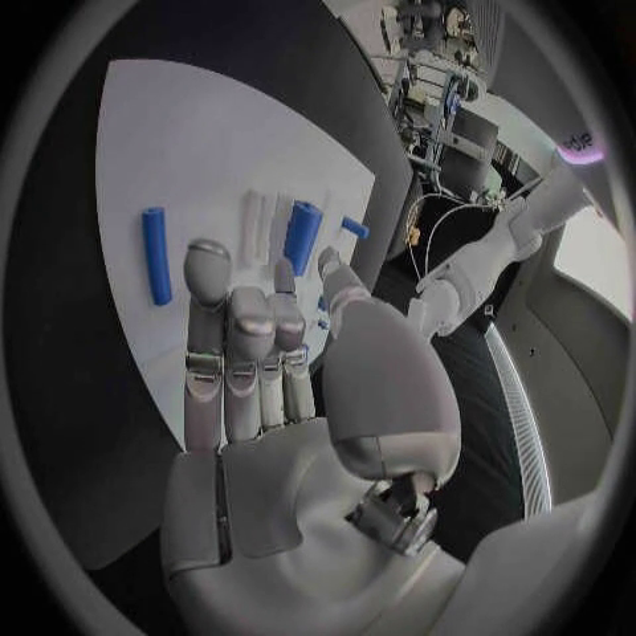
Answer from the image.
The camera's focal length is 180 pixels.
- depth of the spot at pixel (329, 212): 9 inches
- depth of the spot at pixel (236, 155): 4 inches
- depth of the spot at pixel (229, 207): 5 inches
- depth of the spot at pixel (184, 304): 5 inches
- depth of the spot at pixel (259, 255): 7 inches
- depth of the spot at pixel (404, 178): 19 inches
